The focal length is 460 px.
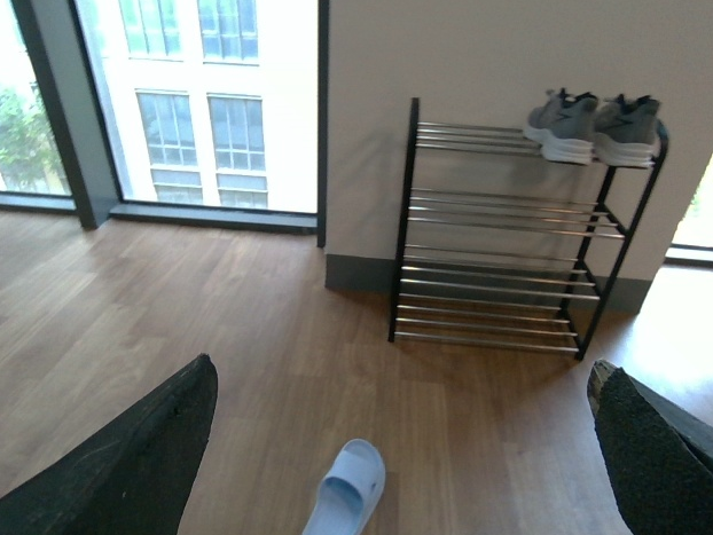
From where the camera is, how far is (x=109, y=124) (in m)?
1.575

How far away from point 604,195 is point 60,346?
1251mm

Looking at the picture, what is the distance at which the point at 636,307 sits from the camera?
113.4 cm

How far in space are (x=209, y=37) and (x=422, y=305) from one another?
1.086m

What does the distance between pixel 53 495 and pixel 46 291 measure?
1.335m

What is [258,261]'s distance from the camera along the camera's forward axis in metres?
1.306

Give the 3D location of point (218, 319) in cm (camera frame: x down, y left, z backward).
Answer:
(12.2, 32.5, -107.6)

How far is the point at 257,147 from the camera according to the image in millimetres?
1612

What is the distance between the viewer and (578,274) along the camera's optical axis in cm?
115.0

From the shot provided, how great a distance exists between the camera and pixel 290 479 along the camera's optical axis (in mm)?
718

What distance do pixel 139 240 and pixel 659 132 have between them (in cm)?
136.1

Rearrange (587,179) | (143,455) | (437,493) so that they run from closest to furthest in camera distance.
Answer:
1. (143,455)
2. (437,493)
3. (587,179)

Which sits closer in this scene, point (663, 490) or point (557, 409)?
point (663, 490)

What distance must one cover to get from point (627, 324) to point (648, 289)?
0.147 metres

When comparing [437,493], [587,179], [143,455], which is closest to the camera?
[143,455]

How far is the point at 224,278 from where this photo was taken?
1227 mm

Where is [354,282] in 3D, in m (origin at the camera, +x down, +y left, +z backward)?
(0.039, 0.004, -1.190)

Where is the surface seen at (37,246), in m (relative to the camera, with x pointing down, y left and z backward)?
(-0.062, 0.962, -1.369)

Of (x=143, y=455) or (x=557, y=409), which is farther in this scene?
(x=557, y=409)

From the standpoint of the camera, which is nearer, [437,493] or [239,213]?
[437,493]

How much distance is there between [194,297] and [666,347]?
1108 mm

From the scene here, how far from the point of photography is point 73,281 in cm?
120.9

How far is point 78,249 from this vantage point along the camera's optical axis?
4.487 ft
